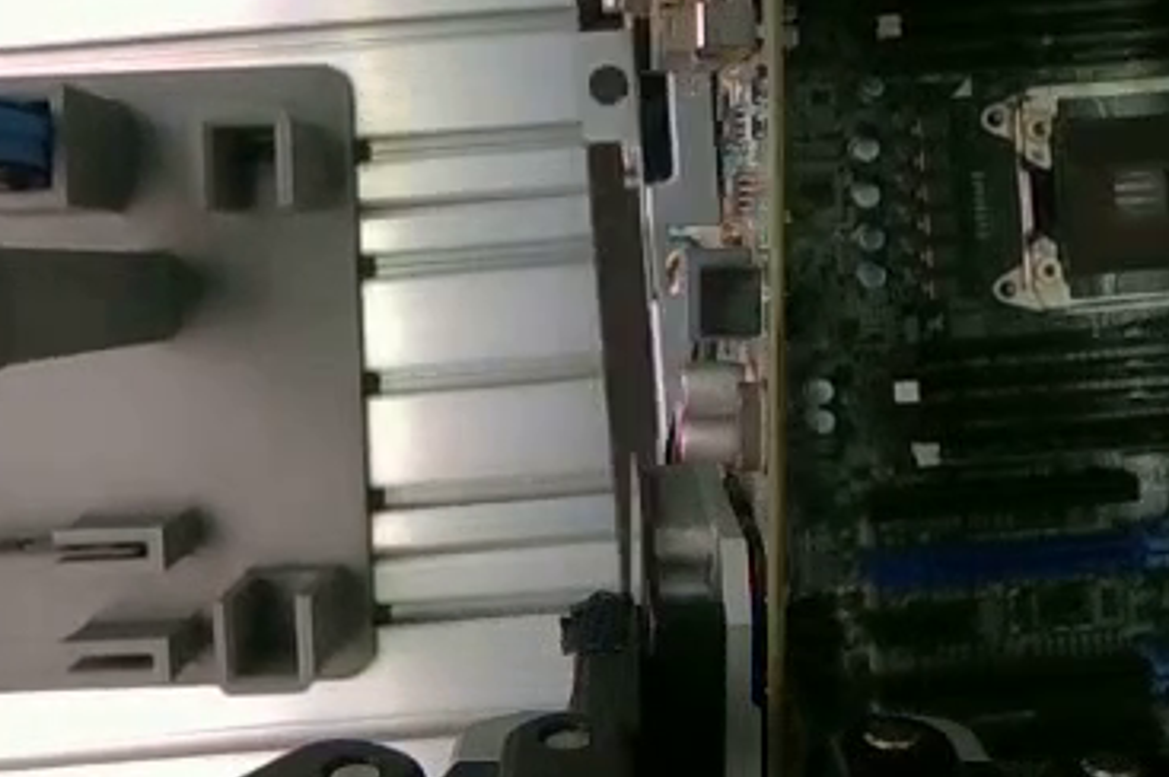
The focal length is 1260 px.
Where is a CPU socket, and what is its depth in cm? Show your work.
Location: (1145, 183)
Opposite edges: (1122, 81), (1138, 296)
Span in pixels = √((1138 − 1122)² + (296 − 81)²) = 216 px
True span ≈ 7.1 cm
Depth = focal length × true span / span in pixels = 1260 × 7.1 / 216 = 41.4 cm
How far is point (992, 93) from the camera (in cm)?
41.1
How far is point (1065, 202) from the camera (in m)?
0.410
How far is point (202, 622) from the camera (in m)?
0.422
